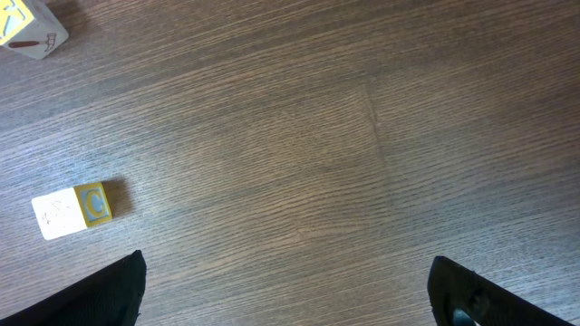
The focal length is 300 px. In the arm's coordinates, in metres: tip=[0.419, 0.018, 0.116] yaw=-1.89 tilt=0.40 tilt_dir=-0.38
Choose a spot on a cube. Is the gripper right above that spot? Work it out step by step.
Cube: pixel (71, 209)
Spot straight below the gripper: (284, 203)
Error right in the image ≈ -0.141 m
Error up in the image ≈ 0.000 m
Image right, in the arm's axes = (cos(yaw), sin(yaw)) = (cos(-1.89), sin(-1.89)) = (-0.314, -0.949)
Image up, in the arm's axes = (-sin(yaw), cos(yaw)) = (0.949, -0.314)
Move = error right * image right + error up * image up = -0.141 * (-0.314, -0.949) + 0.000 * (0.949, -0.314) = (0.044, 0.134) m
New position = tip + move = (0.419, 0.018) + (0.044, 0.134) = (0.463, 0.152) m
Length of the move = sqrt(0.044^2 + 0.134^2) = 0.141 m
Lined up (within 0.02 m)? 0.141 >= 0.02, so no
